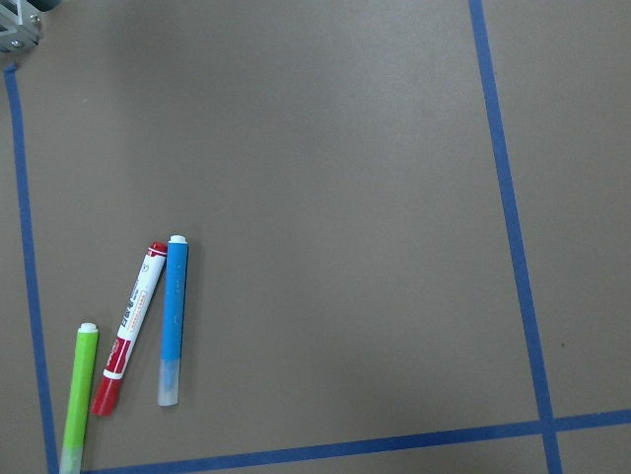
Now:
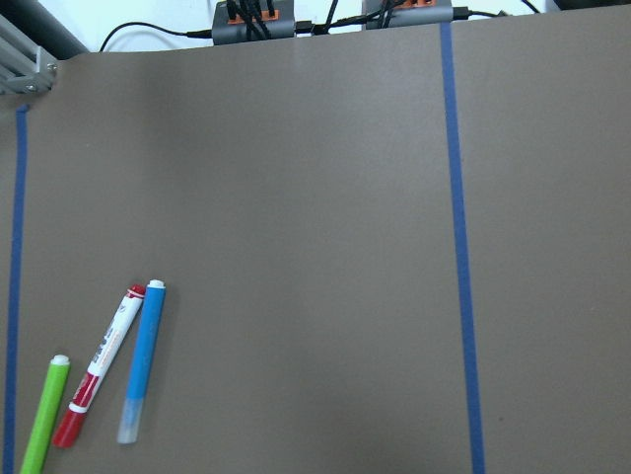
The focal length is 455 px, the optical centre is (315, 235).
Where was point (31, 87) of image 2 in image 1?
[16, 43]
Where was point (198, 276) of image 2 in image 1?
[222, 228]
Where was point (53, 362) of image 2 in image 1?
[81, 331]
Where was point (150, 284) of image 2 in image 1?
[171, 240]
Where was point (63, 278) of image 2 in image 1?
[79, 244]
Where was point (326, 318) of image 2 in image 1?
[363, 258]
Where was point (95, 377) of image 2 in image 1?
[126, 342]
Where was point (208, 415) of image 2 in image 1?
[249, 369]
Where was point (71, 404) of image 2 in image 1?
[105, 371]
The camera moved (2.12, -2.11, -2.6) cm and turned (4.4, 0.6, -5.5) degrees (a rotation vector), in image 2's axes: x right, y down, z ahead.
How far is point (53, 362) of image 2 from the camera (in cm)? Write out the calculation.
In image 1: (81, 331)
Lens distortion: small
Corrected for the turn = (81, 331) rotated by (-4.4, -0.6, 5.5) degrees = (61, 345)
Disparity in y = 345 - 362 = -17 px
Pixels from centre = 345 - 235 = 110 px
Depth = (focal length × move down - pixels from centre × move ahead) / disparity = (455 × (-2.11) - 110 × (-2.6)) / (-17) = (-960.05 - (-286)) / (-17) = -674.05 / (-17) = 39.6 cm
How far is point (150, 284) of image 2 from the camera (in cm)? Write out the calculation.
In image 1: (171, 240)
Lens distortion: small
Corrected for the turn = (171, 240) rotated by (-4.4, -0.6, 5.5) degrees = (164, 261)
Disparity in y = 261 - 284 = -23 px
Pixels from centre = 261 - 235 = 26 px
Depth = (focal length × move down - pixels from centre × move ahead) / disparity = (455 × (-2.11) - 26 × (-2.6)) / (-23) = (-960.05 - (-67.6)) / (-23) = -892.45 / (-23) = 38.8 cm
